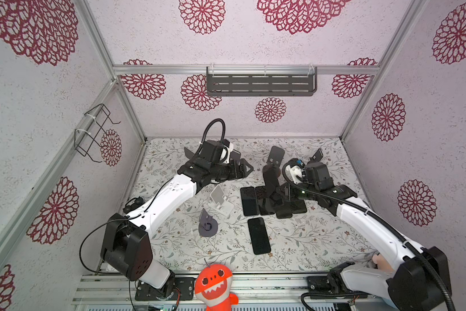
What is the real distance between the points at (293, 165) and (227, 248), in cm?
42.2
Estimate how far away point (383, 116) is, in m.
0.967
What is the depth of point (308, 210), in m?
0.953
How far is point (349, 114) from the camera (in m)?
1.166
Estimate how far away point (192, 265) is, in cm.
80.6
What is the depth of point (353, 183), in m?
1.047
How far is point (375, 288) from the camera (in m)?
0.530
